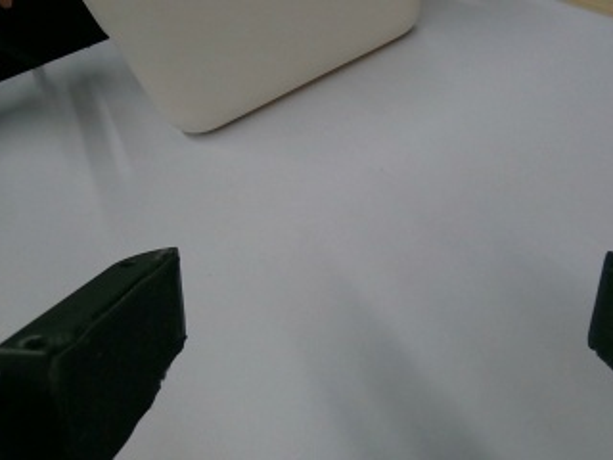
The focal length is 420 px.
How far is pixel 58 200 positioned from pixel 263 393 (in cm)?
24.2

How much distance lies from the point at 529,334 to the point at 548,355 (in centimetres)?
1.1

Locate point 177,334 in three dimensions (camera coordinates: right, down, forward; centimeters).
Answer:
(-2.5, 2.1, 8.5)

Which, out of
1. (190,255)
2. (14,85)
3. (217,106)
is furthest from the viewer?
(14,85)

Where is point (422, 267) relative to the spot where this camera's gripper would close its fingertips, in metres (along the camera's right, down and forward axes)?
(0.042, 0.013, 0.102)

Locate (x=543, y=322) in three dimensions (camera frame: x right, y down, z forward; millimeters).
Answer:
(106, 42, 178)

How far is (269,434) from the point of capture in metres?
0.181

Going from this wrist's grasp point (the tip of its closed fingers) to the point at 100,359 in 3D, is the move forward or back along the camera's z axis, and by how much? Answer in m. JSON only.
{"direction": "back", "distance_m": 0.046}

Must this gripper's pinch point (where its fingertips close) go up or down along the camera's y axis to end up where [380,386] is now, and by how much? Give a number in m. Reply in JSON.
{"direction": "down", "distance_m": 0.062}

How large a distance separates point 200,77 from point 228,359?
0.650 feet

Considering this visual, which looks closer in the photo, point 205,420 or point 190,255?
point 205,420

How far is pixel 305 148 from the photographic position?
301 mm

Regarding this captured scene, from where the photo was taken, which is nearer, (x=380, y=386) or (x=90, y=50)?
(x=380, y=386)

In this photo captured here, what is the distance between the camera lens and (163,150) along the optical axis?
0.344 m

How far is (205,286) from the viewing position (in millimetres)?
243

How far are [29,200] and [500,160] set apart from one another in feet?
1.150

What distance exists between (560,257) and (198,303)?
19.2 cm

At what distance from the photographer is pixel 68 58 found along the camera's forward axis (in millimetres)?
526

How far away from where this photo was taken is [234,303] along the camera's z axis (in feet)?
0.756

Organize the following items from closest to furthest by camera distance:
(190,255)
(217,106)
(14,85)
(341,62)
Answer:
(190,255), (217,106), (341,62), (14,85)

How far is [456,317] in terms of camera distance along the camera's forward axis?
0.626 feet

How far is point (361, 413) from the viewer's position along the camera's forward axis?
6.92 inches

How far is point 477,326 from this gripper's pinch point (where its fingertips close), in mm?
103

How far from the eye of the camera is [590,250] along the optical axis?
0.194 m

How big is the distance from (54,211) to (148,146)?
0.277 feet

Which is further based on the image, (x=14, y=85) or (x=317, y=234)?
(x=14, y=85)

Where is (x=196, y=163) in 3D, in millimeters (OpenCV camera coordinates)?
(-82, -50, 322)
